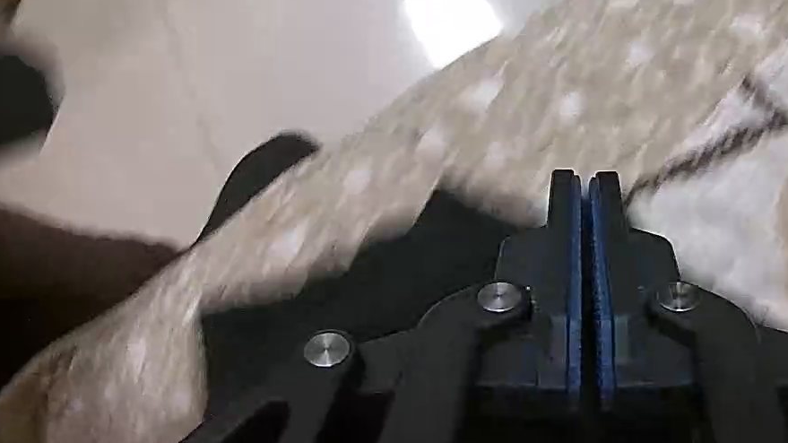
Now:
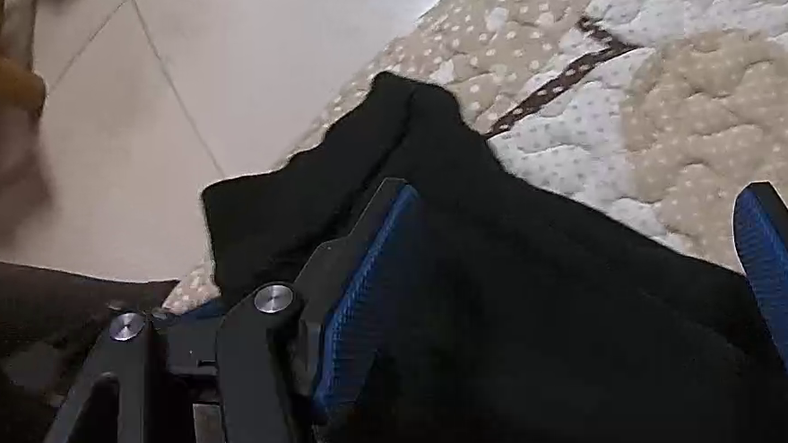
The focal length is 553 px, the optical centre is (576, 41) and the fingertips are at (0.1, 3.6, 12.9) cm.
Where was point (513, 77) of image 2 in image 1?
[664, 127]
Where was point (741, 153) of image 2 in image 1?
out of view
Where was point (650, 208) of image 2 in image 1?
out of view
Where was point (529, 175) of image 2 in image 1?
[676, 245]
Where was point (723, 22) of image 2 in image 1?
out of view
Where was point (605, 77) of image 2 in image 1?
[768, 152]
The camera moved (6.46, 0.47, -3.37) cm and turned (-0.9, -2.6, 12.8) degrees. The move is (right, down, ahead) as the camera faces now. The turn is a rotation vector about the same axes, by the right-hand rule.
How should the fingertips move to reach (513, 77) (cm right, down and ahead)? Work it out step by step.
In image 1: (664, 127)
Lens distortion: small
Corrected for the turn = (664, 127) rotated by (0.9, 2.6, -12.8) degrees = (706, 94)
Disparity in x = 706 - 513 = 193 px
Pixels from centre = 706 - 576 = 130 px
Depth = (focal length * move right - pixels from centre * move ahead) / disparity = (553 * 6.46 - 130 * (-3.37)) / 193 = (3572.38 - (-438.1)) / 193 = 4010.48 / 193 = 20.8 cm
Right of the camera = (x - centre x) * depth / focal length = (513 - 576) * 20.8 / 553 = -2.4 cm
Down from the camera = (y - centre y) * depth / focal length = (77 - 41) * 20.8 / 553 = 1.4 cm
From the fingertips = (right, down, depth) - fingertips = (-2.4, 1.4, 20.8) - (0.1, 3.6, 12.9) = (-2.5, -2.2, 7.9) cm
Would closing now pinch that exact spot? no
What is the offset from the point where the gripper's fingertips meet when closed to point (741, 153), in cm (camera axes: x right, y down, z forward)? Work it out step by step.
In image 1: out of view, so can't triangulate
Estimated depth: about 18.1 cm
Right of the camera: about 5.7 cm
Down from the camera: about 3.8 cm
From the fingertips = (right, down, depth) - fingertips = (5.7, 3.8, 18.1) - (0.1, 3.6, 12.9) = (5.6, 0.2, 5.2) cm
Would closing now pinch that exact spot? no
